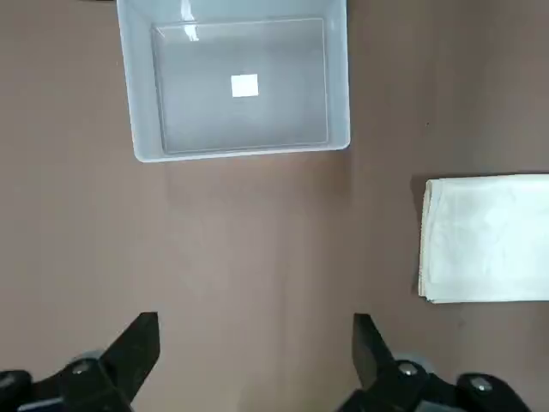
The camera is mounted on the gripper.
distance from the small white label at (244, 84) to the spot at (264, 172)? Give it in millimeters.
~157 mm
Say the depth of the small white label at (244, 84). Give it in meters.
~0.58 m
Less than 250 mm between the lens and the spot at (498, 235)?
Nope
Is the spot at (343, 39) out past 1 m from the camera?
Nope
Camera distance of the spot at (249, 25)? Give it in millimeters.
~562 mm
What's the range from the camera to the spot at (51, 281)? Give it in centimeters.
~62 cm
